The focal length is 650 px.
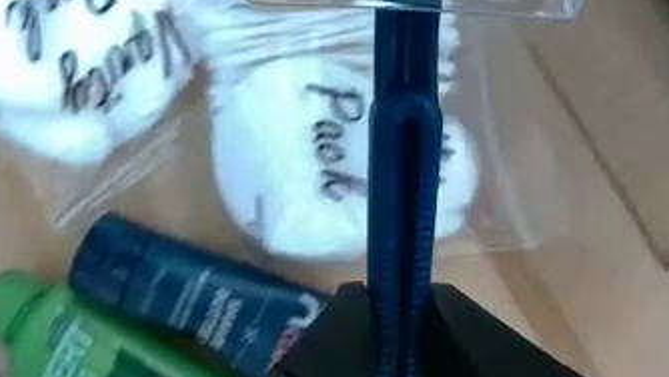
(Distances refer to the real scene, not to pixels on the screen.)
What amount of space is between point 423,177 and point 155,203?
0.487 feet

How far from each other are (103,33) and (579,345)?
0.570 feet

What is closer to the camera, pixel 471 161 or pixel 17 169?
pixel 471 161

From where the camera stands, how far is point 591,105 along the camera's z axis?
20.1cm

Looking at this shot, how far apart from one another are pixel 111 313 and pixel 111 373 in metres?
0.02

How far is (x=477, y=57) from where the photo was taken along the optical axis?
0.638ft

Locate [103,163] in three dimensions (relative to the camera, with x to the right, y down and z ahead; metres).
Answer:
(-0.076, -0.008, 0.216)

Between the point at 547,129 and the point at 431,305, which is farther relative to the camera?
the point at 547,129

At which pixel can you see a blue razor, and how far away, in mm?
(399,153), 90 mm

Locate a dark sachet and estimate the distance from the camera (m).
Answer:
(191,303), 0.194 m

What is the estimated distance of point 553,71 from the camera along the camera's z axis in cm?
20.3

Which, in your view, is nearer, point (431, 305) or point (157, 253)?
point (431, 305)

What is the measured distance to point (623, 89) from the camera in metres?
0.20

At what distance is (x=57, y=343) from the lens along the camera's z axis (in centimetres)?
19.9

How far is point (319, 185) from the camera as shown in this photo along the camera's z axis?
191mm

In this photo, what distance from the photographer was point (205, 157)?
21.8 cm

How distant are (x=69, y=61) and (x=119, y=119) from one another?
0.072ft

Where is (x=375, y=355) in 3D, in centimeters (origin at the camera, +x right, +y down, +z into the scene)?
(0.5, 2.1, 8.3)

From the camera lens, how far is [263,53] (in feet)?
0.65
